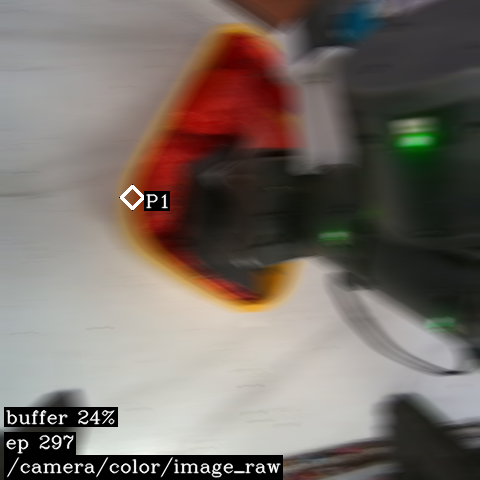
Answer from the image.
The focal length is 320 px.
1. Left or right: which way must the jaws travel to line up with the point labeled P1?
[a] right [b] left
[b] left
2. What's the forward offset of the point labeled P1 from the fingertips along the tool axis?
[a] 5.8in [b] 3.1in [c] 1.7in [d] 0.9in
[a] 5.8in
